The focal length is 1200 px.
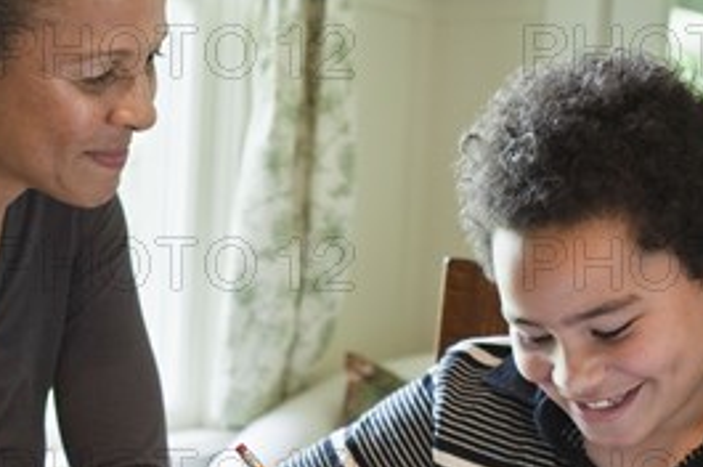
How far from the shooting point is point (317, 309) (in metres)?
2.60

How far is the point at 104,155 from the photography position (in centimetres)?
112

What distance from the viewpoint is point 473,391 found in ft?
3.76

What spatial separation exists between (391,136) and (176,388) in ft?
2.89

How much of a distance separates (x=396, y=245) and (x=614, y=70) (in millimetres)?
2064

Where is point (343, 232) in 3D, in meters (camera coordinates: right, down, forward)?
(-0.02, 0.00, 2.60)

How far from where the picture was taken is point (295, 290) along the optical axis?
8.33ft

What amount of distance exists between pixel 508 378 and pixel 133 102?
431mm

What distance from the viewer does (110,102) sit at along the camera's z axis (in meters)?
1.10

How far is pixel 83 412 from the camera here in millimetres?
1141

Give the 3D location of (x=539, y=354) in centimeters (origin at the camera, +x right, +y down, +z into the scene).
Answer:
(15, 10, 99)

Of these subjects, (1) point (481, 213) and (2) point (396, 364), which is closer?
(1) point (481, 213)

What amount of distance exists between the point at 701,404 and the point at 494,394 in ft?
0.62

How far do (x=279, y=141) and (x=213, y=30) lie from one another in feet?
1.04

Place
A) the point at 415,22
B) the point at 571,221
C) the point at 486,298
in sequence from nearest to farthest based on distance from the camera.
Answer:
the point at 571,221, the point at 486,298, the point at 415,22

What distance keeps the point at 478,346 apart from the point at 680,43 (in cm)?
167

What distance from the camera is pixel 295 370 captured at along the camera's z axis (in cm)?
259

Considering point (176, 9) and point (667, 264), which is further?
point (176, 9)

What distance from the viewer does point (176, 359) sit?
8.53 feet

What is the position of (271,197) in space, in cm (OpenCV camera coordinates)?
(-17, -7, 248)

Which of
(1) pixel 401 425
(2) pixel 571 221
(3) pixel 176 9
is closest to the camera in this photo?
(2) pixel 571 221

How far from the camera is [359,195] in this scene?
9.76ft

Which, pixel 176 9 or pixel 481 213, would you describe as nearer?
pixel 481 213
